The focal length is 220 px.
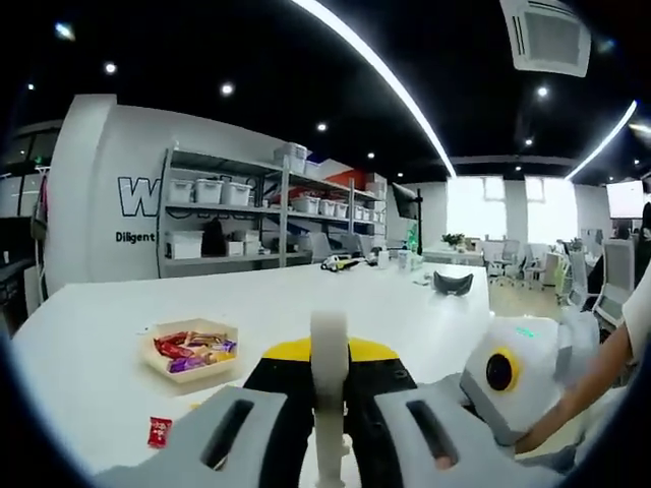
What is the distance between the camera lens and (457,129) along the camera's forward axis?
3.006m

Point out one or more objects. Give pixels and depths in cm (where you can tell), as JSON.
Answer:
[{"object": "shallow beige container", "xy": [194, 351], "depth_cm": 29.2}, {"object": "long white table", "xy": [305, 295], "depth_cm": 76.9}, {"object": "red packet", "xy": [159, 431]}]

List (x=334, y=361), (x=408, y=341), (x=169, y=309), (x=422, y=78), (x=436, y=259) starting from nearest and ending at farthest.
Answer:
1. (x=334, y=361)
2. (x=408, y=341)
3. (x=169, y=309)
4. (x=422, y=78)
5. (x=436, y=259)

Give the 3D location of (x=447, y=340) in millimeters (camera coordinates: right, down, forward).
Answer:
(262, 216, 392)

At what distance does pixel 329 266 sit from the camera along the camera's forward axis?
134.0cm

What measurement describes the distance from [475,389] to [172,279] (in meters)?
1.127

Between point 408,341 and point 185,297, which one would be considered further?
point 185,297

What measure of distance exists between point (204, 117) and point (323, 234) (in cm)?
249.1

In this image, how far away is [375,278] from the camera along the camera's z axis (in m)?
1.121

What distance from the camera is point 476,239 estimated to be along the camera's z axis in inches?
125.11

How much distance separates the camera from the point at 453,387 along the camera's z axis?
0.359 ft

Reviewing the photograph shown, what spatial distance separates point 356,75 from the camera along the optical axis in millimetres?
2066

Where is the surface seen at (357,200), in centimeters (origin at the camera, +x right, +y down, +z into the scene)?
(61.5, -93.7, 465.2)

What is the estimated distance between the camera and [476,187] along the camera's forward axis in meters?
4.318

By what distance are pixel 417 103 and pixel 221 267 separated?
328.0 centimetres

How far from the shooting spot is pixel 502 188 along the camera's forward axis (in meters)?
3.847

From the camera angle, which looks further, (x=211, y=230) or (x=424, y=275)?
(x=211, y=230)

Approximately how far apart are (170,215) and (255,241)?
3.861 feet
